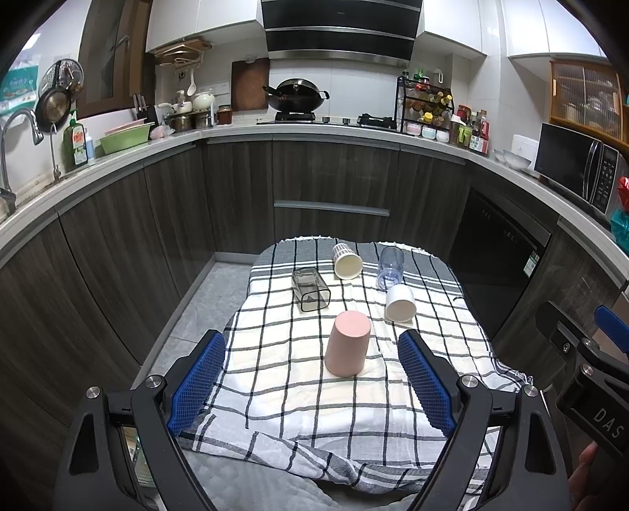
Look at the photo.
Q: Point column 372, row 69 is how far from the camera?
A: Approximately 45 inches.
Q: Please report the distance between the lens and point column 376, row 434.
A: Approximately 12 inches.
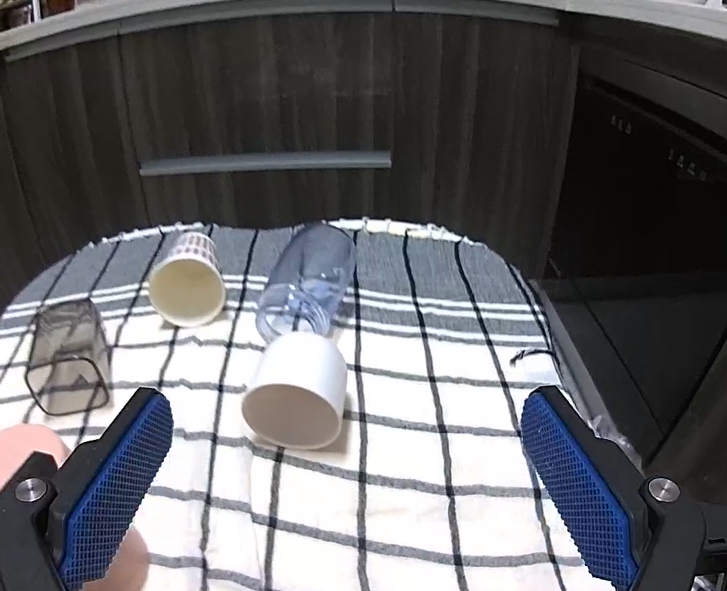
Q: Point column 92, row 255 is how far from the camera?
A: Approximately 21 inches.
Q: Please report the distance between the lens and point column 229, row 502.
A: Approximately 11 inches.
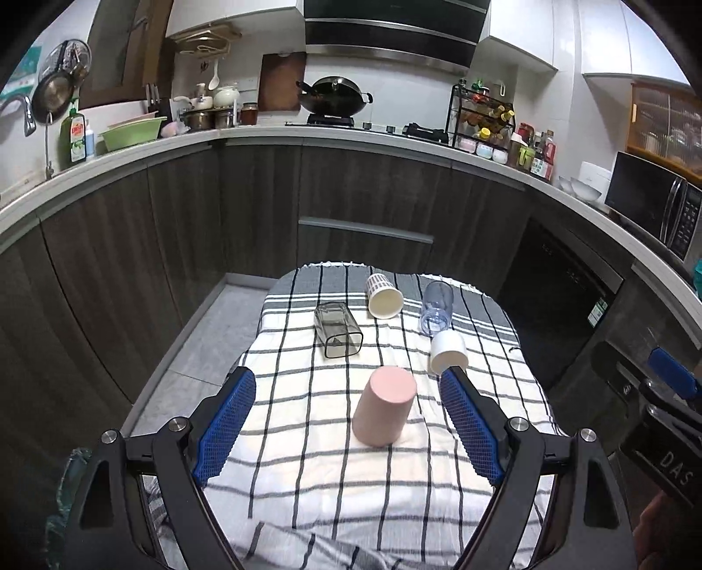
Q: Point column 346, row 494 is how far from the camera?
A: Approximately 11 inches.
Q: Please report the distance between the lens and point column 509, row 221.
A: Approximately 40 inches.
